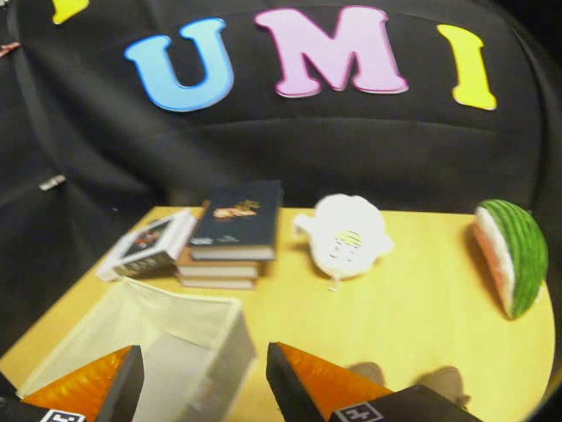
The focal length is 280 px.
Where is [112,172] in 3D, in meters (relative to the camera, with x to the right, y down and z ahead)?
(-0.598, -0.174, 0.884)

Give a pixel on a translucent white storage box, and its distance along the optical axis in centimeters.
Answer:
(197, 344), 38.7 centimeters

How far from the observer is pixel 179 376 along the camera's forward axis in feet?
1.11

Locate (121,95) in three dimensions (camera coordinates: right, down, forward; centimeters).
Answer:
(-47.7, -44.8, 73.4)

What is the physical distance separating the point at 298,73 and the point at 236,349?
28.18 inches

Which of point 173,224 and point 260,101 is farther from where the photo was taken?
point 260,101

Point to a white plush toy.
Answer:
[345,236]

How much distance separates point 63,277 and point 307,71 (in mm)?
1172

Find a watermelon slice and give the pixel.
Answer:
(513, 257)

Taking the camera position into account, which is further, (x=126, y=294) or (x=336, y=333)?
(x=336, y=333)

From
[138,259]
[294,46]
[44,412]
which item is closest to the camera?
[44,412]

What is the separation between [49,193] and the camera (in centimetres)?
82.6

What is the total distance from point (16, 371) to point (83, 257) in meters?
0.71

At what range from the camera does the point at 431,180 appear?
759mm

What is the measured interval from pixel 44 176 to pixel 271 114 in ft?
2.94

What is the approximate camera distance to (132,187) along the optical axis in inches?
35.82

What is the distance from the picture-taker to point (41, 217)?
78.5 cm

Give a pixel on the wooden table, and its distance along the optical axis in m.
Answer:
(421,318), 0.411 m

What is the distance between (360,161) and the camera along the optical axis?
0.77m

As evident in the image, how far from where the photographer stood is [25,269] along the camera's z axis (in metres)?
0.69

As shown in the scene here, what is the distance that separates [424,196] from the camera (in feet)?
2.58
